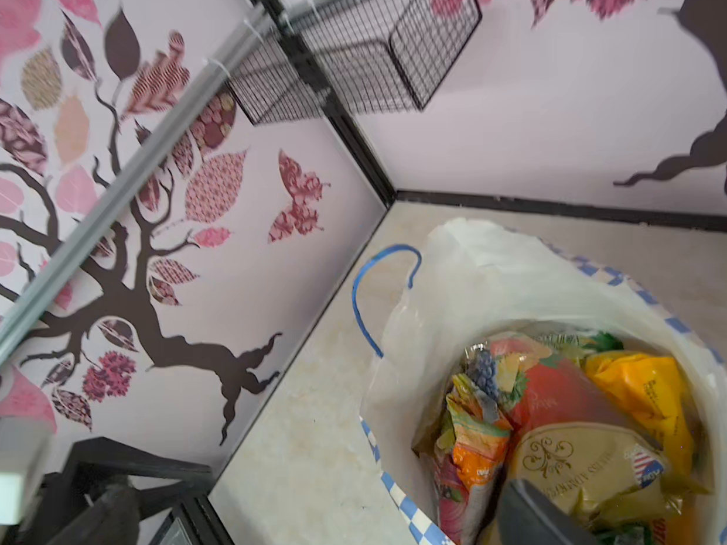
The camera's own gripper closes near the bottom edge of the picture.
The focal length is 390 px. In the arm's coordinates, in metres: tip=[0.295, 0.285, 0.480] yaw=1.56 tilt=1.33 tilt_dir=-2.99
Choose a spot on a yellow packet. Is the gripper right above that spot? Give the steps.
Yellow packet: at (640, 380)
Going straight down, the gripper lands: below the image
Offset right in the image ≈ 0.129 m
Offset up in the image ≈ 0.178 m
Image right, in the arm's axes = (cos(yaw), sin(yaw)) = (cos(1.56), sin(1.56)) = (0.011, 1.000)
Image up, in the arm's axes = (-sin(yaw), cos(yaw)) = (-1.000, 0.011)
Move = offset right × image right + offset up × image up = 0.129 × (0.011, 1.000) + 0.178 × (-1.000, 0.011) = (-0.177, 0.131) m
New position = tip + move = (0.295, 0.285) + (-0.177, 0.131) = (0.118, 0.416) m
Distance to move = √((-0.177)² + 0.131²) = 0.220 m
Lined up (within 0.02 m)? 0.220 ≥ 0.02, so no
